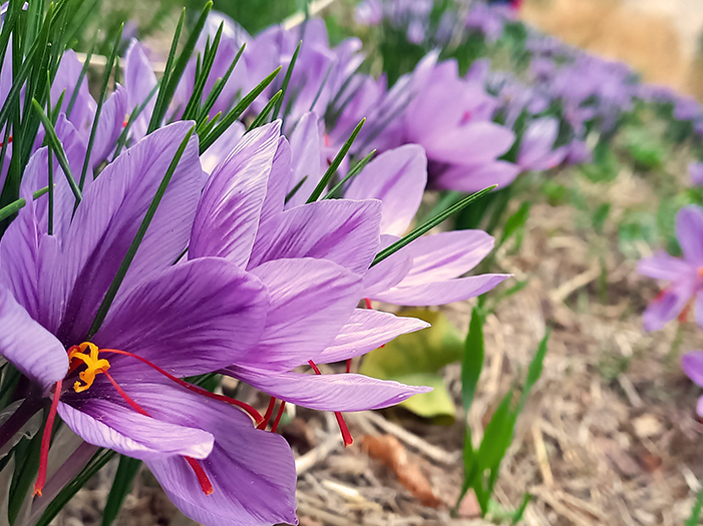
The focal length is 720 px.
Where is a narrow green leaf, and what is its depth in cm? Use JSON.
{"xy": [137, 239], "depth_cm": 10.4}
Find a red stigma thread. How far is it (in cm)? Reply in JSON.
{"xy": [192, 387], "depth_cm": 11.0}
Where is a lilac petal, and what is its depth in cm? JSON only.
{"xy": [123, 221], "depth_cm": 11.0}
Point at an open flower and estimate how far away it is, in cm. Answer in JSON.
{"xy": [138, 334], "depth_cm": 11.1}
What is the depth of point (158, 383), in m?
0.111
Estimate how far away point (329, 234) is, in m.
0.122
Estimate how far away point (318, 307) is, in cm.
10.7
